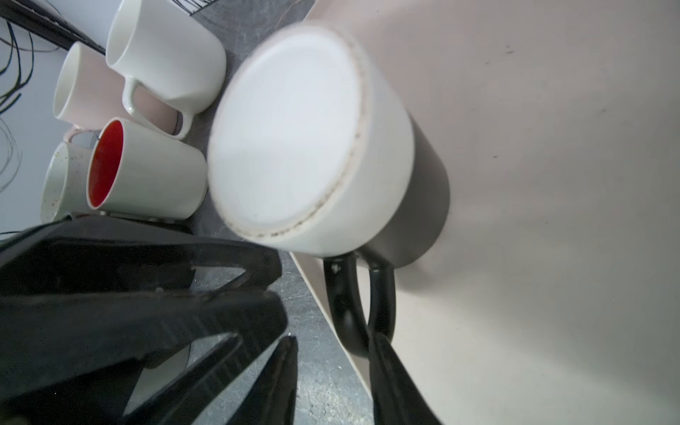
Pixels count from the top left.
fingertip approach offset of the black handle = 0.8 cm
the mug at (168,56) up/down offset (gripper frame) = 11.0 cm up
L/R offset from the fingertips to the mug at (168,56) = 15.8 cm to the left
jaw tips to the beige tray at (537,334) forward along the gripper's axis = 1.3 cm
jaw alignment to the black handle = 0.6 cm to the right and 1.7 cm up
